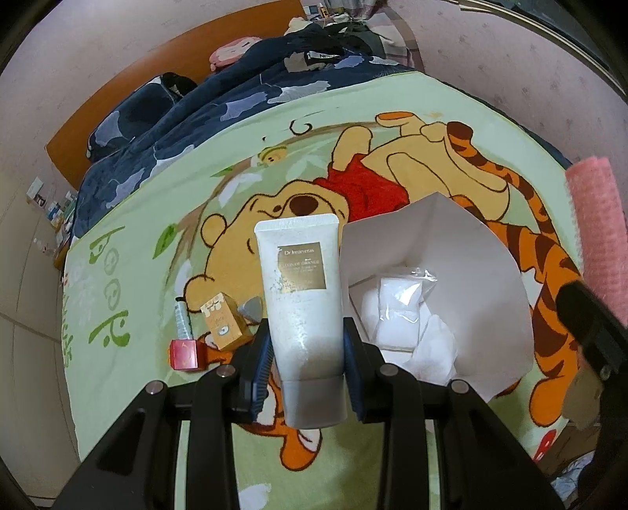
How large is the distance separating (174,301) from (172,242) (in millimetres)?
152

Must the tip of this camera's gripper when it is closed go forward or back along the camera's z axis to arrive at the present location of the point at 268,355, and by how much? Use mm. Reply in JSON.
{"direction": "back", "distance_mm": 30}

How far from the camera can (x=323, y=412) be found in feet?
0.312

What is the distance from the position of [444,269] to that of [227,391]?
0.936 ft

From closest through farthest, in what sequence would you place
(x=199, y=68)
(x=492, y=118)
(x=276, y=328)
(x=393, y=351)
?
1. (x=276, y=328)
2. (x=393, y=351)
3. (x=492, y=118)
4. (x=199, y=68)

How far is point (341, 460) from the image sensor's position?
0.831 feet

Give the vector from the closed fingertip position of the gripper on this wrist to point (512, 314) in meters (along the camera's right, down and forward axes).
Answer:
(0.188, 0.012, 0.028)

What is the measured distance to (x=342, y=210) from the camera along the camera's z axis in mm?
437

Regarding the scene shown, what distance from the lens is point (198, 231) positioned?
0.493 m

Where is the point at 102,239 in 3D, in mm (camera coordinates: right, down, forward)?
(-698, -80, 602)

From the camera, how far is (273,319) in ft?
0.348

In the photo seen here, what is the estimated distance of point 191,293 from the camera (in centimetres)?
43.0

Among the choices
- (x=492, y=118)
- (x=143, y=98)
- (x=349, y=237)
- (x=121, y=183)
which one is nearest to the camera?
(x=349, y=237)

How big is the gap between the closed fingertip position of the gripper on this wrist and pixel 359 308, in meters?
0.234

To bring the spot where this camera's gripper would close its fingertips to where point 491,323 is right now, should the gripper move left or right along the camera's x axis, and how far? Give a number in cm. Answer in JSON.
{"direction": "right", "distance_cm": 19.3}

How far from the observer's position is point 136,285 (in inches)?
18.55

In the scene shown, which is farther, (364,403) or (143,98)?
(143,98)

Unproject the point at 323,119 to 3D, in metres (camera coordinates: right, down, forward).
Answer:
(0.045, -0.405, 0.599)

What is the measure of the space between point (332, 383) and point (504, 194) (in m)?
0.554

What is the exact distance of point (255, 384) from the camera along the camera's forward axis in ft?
0.250

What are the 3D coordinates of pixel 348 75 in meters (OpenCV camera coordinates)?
(0.170, -0.770, 0.769)

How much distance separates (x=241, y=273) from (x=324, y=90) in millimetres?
740

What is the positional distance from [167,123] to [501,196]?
4.145ft

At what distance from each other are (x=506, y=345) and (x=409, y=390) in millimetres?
186

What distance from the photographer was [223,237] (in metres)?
0.469

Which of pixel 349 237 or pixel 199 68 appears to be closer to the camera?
pixel 349 237

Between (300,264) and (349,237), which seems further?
(349,237)
